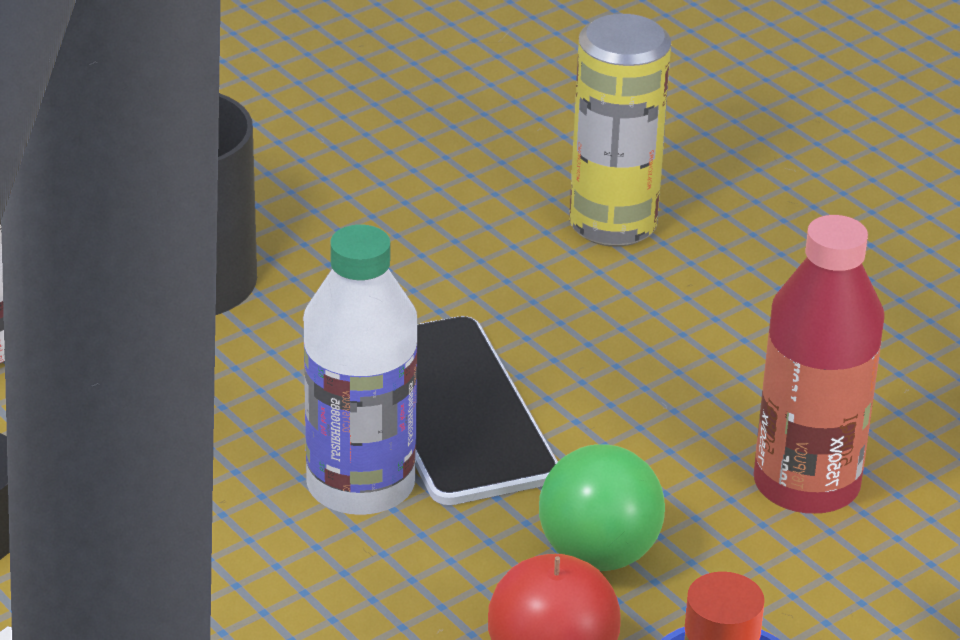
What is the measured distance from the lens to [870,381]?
145.0 cm

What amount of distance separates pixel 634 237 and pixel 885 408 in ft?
0.65

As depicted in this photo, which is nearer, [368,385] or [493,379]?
[368,385]

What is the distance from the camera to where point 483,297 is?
1.64 m

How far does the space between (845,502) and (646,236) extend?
25.5cm

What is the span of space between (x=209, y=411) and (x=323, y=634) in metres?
0.39

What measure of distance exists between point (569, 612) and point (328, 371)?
0.18 meters

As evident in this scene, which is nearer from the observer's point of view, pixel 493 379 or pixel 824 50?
pixel 493 379

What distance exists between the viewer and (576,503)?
1.41 metres

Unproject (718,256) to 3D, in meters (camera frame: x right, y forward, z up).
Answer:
(0.142, 1.673, 0.038)

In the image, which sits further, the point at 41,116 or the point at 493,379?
the point at 493,379

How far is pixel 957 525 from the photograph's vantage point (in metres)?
1.48

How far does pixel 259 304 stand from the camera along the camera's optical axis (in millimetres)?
1624

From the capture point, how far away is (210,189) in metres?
0.99

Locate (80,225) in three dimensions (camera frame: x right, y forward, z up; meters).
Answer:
(-0.136, 0.962, 0.032)

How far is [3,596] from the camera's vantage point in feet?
4.67

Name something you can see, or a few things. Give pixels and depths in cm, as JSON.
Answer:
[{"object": "ball", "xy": [602, 506], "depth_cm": 140.8}, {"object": "phone", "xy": [472, 418], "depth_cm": 153.3}]

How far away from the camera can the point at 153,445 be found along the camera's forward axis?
1010 millimetres
